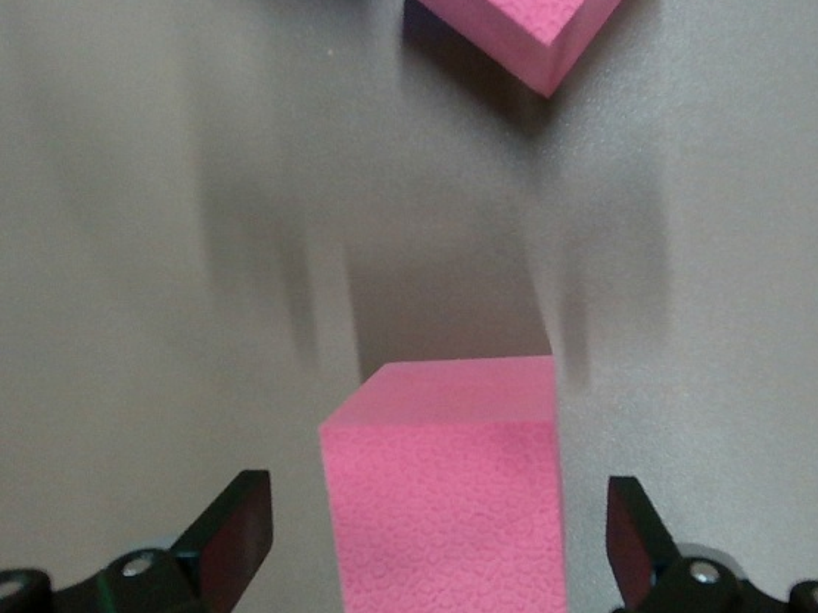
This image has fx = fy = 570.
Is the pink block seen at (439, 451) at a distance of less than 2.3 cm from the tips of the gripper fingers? No.
